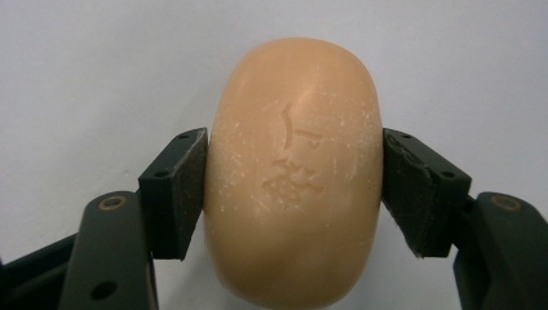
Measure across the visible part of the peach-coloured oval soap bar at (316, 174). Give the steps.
Real size ≈ 5.7 cm
Edge pixels: (207, 169), (380, 178)
Size in pixels = sqrt((380 - 207)^2 + (178 - 169)^2) = 173 px
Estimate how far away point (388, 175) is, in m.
0.10
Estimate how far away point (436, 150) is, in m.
0.13
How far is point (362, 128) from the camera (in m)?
0.09
